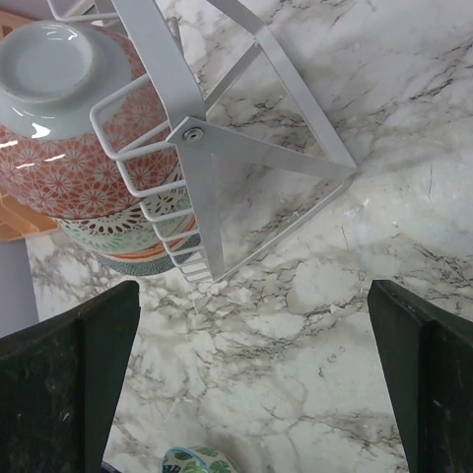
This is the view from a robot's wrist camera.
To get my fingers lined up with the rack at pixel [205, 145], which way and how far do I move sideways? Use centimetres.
left: 1.9
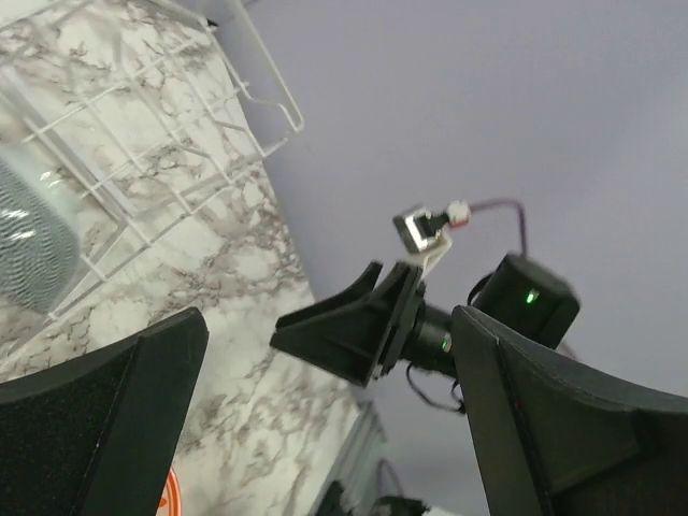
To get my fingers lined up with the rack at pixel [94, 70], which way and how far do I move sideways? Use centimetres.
left: 24.6
